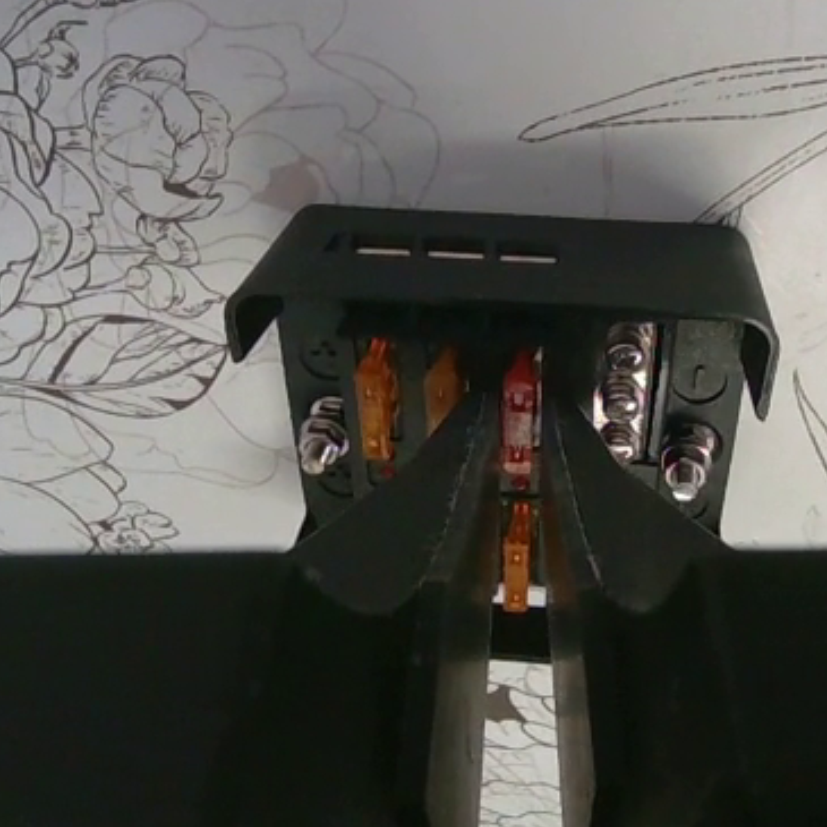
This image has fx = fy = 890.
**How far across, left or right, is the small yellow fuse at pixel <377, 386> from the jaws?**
Just about 0.7 inches left.

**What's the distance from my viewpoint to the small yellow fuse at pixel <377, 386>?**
I'd say 5.9 inches.

